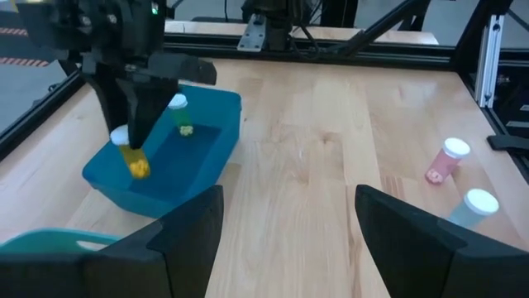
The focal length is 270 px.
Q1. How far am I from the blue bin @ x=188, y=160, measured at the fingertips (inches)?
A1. 11.6 in, roughly.

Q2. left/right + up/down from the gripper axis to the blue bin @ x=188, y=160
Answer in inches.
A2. Aligning the claw with the blue bin @ x=188, y=160 in the gripper's frame takes 4.8 in to the left and 3.3 in down.

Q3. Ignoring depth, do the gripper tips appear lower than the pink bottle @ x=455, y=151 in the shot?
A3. Yes.

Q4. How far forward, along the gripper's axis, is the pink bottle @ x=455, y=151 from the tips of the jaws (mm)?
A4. Approx. 186 mm.

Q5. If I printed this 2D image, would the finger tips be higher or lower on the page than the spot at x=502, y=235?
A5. The finger tips are higher in the 2D image.

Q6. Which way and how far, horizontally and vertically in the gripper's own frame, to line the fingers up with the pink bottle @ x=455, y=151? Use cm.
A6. Move the gripper 20.2 cm to the right and 4.7 cm down.

